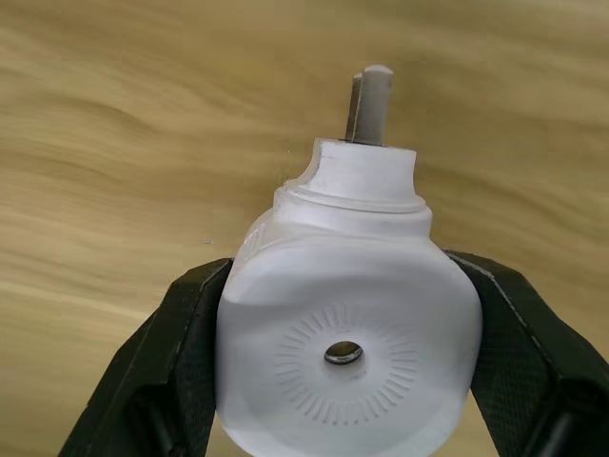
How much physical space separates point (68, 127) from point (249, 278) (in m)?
0.093

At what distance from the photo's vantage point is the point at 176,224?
125mm

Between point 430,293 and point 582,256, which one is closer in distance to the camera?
point 430,293

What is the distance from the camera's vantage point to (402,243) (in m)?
0.074

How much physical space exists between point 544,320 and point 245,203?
0.089 meters

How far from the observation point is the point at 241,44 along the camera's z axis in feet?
0.379

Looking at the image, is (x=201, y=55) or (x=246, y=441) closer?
(x=246, y=441)

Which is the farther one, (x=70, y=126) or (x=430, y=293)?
(x=70, y=126)

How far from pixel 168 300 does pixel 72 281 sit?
0.079 m

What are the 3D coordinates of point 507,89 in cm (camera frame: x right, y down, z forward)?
(6.4, -4.3, 11.7)

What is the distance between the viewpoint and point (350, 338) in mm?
76

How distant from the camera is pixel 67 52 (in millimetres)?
117

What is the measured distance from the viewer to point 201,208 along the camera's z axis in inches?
4.88

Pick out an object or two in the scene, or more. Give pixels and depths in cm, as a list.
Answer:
- heater (348,342): 8.1 cm

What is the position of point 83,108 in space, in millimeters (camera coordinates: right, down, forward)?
(-72, -38, 119)

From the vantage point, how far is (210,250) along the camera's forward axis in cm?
12.7

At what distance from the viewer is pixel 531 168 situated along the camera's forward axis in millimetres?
122
